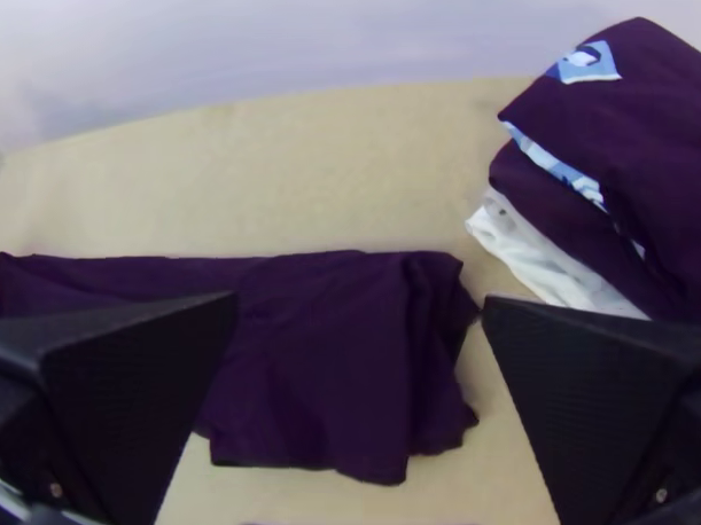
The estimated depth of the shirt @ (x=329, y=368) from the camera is 26.8 cm.
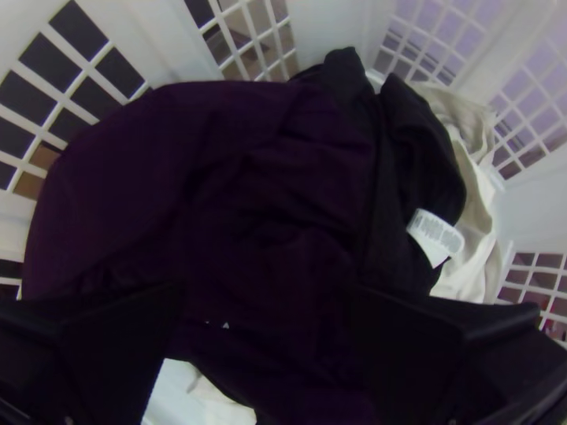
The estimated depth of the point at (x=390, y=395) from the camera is 7.0 cm.
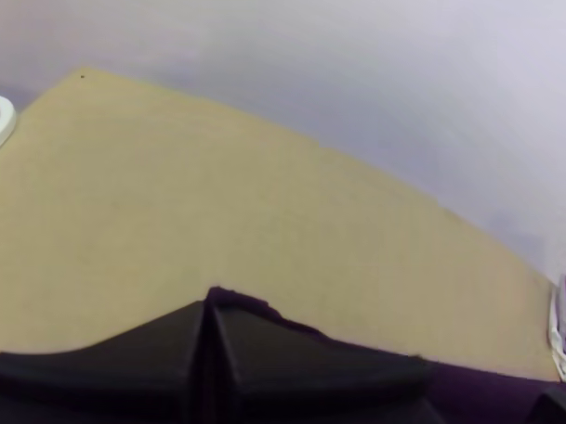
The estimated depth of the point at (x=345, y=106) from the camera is 49.9 cm.
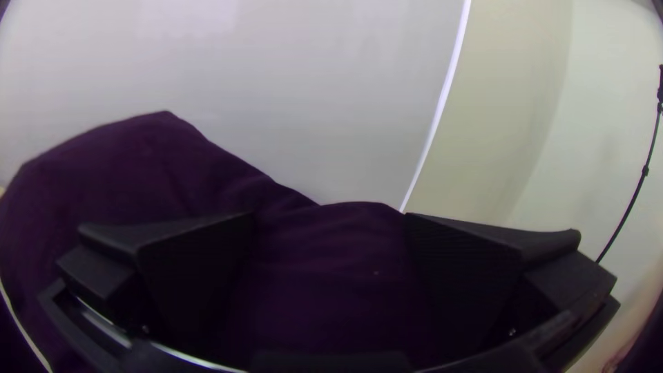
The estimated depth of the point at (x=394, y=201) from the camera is 60.2 cm.
